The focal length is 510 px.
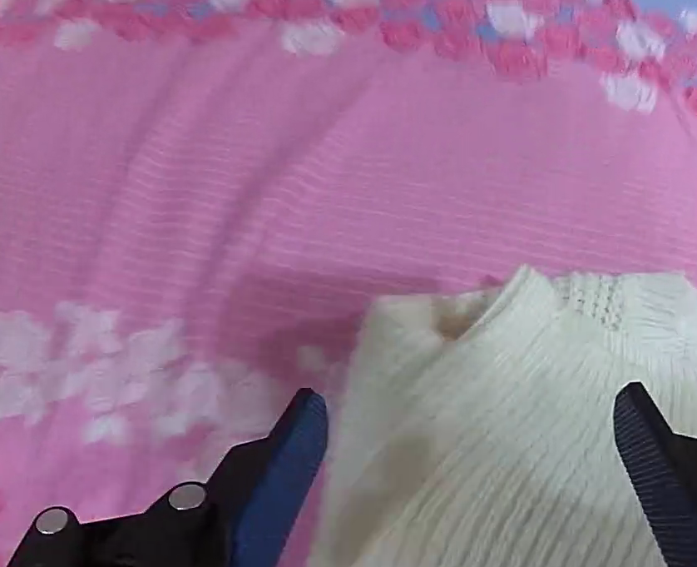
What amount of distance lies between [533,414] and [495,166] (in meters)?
0.12

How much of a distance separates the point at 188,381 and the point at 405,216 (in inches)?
4.62

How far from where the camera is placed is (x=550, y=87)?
0.837 ft

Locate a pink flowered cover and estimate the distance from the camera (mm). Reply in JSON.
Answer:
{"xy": [136, 182], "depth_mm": 240}

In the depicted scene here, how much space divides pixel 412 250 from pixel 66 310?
6.47 inches

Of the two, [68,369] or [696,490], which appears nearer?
[696,490]

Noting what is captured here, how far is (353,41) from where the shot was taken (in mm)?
274

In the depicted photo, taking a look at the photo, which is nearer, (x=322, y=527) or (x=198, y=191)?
(x=322, y=527)

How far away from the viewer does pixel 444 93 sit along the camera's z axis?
0.25 metres

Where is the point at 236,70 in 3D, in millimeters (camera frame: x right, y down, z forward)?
(-68, -117, 268)

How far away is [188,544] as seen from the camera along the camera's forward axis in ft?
0.23

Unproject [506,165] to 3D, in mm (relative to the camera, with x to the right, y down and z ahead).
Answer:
(75, -57, 234)

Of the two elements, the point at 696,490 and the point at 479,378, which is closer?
the point at 696,490

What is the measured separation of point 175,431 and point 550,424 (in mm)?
146

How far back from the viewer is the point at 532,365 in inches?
7.41

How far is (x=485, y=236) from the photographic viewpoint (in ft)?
0.72

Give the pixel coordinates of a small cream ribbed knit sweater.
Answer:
(552, 548)

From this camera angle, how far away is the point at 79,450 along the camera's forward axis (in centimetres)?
18.9

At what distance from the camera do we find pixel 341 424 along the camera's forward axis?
7.36 inches
